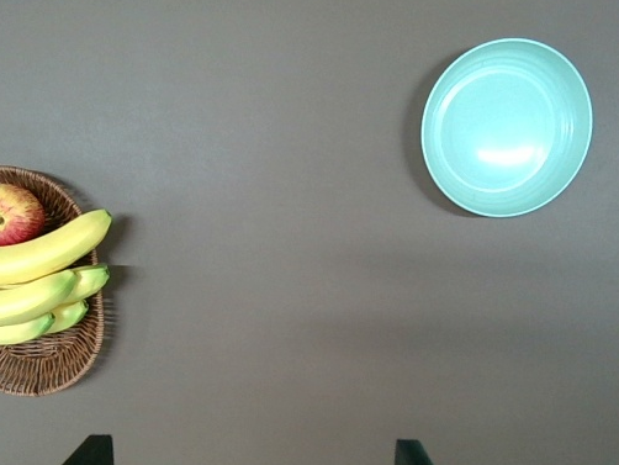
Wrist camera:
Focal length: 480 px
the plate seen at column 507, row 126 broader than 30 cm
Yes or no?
No
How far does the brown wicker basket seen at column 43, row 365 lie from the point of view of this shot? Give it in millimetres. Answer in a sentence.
The brown wicker basket seen at column 43, row 365 has a depth from the camera of 601 mm.
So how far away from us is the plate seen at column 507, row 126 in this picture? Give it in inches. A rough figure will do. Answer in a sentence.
In this image, the depth of the plate seen at column 507, row 126 is roughly 22 in.
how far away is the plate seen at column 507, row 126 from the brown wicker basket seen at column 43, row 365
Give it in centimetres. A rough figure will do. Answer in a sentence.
Measured in 3D, the distance from the brown wicker basket seen at column 43, row 365 to the plate seen at column 507, row 126 is 64 cm.
